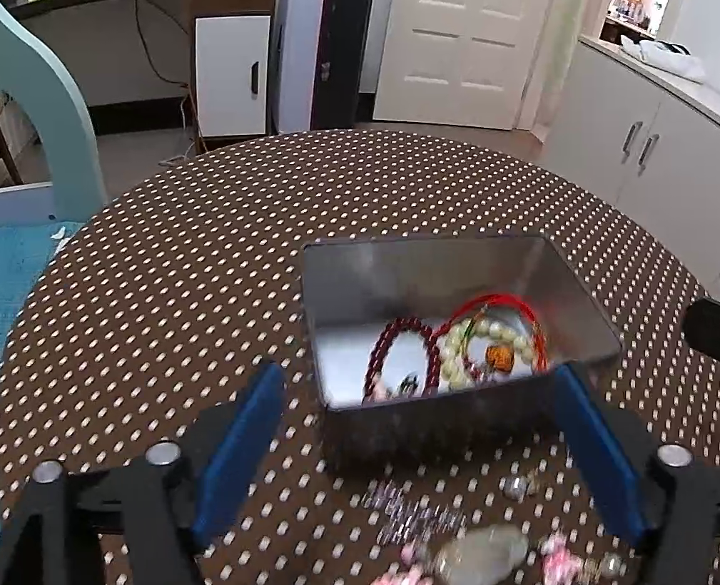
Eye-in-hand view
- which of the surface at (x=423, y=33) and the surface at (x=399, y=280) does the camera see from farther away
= surface at (x=423, y=33)
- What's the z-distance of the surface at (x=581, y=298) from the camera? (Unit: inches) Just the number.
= 8.3
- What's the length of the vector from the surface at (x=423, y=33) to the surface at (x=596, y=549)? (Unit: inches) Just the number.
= 85.3
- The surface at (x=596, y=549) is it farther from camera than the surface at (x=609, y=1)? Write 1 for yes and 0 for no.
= 0
